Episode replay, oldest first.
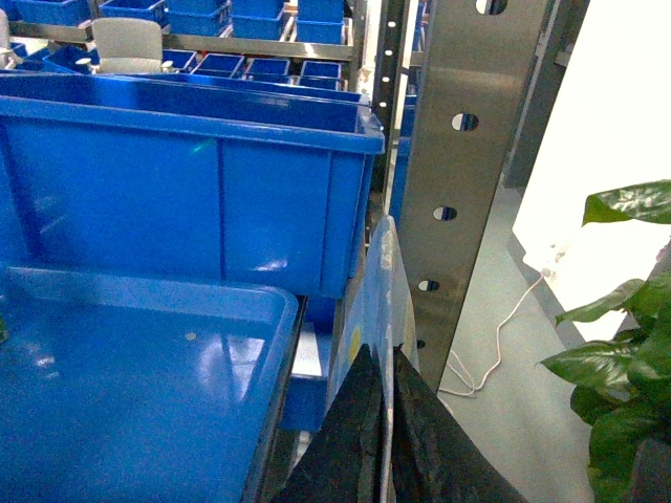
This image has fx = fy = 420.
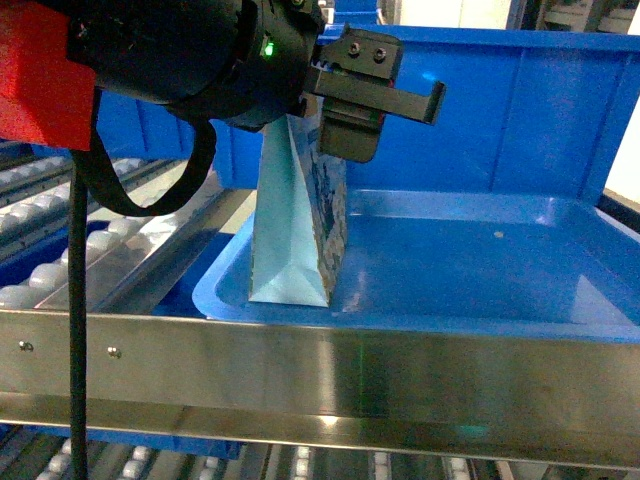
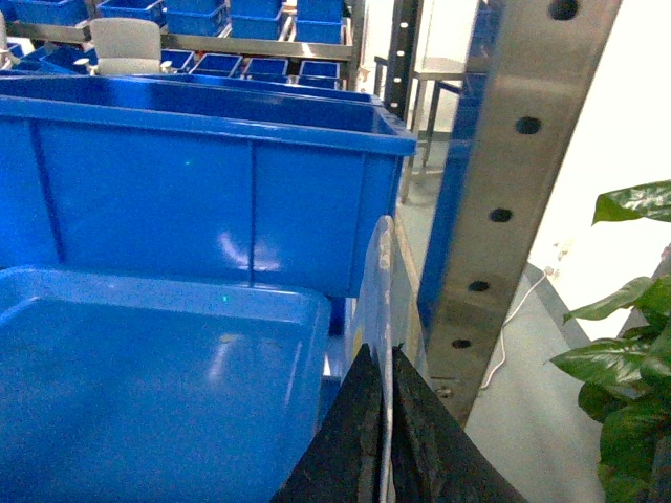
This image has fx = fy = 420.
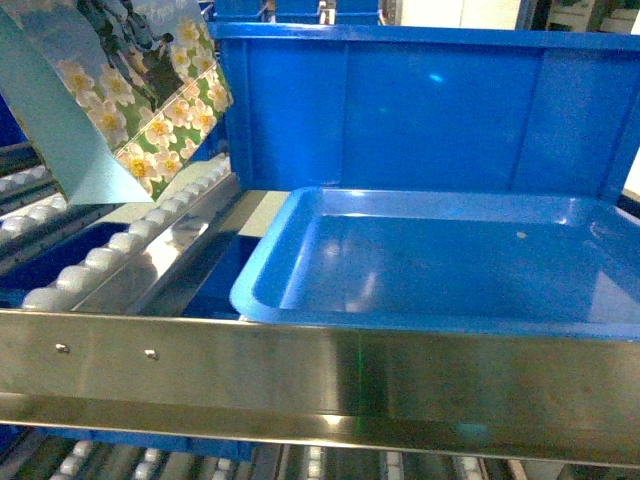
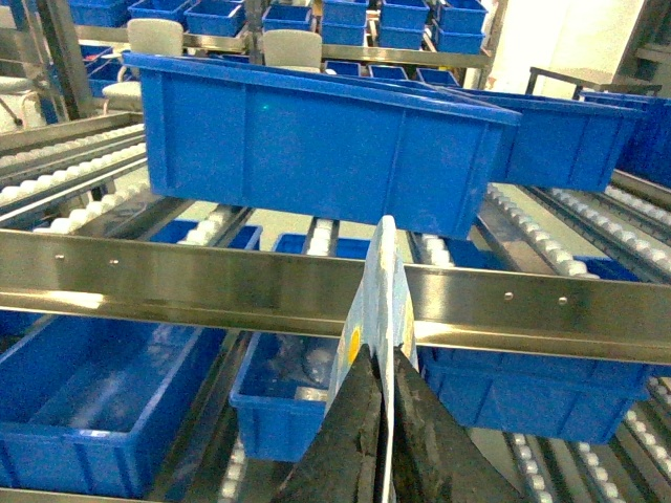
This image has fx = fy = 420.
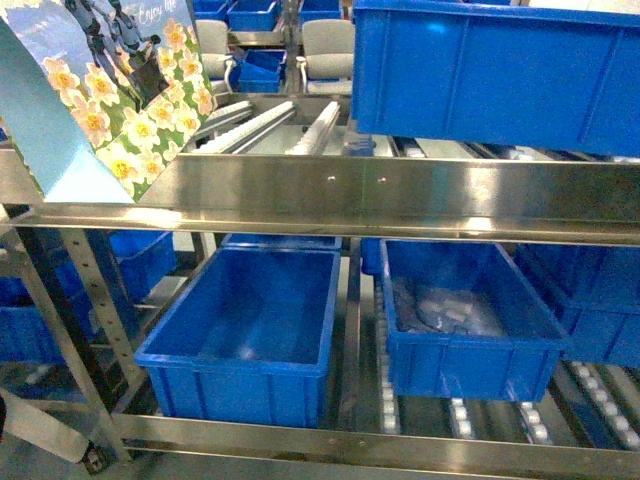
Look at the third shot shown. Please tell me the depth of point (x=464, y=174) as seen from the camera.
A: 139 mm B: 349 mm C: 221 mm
C

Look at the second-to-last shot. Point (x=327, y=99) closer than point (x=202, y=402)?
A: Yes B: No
A

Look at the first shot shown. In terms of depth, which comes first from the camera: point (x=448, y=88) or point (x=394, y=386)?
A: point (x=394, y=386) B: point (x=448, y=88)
A

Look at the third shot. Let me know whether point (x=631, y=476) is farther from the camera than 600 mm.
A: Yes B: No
A

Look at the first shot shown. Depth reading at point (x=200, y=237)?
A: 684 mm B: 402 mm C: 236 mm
B

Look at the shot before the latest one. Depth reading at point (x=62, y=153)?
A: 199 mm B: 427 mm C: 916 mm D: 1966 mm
C

